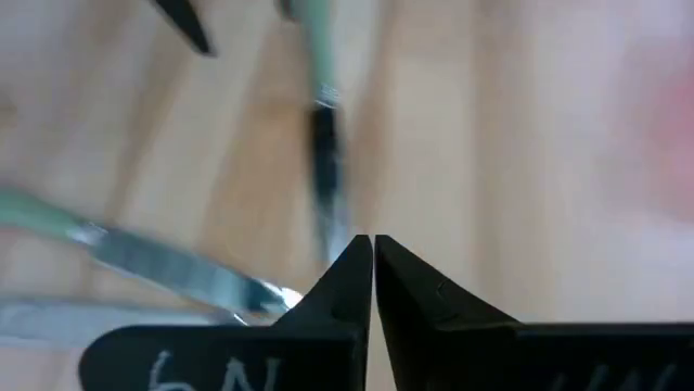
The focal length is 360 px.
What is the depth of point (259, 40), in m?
0.218
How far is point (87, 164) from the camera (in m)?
0.184
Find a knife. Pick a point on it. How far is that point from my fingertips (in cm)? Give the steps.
Where the fingertips would meet: pixel (379, 255), depth ~ 10.9 cm
Knife: pixel (136, 255), depth ~ 16.5 cm
Forward = object depth - fingertip depth = 16.5 - 10.9 = 5.6 cm
Right of the fingertips ~ -10.8 cm
Down from the fingertips ~ 1.0 cm
Total distance = sqrt(forward**2 + right**2 + down**2) = sqrt(5.6**2 + (-10.8)**2 + 1.0**2) = 12.2 cm
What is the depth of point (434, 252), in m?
0.168
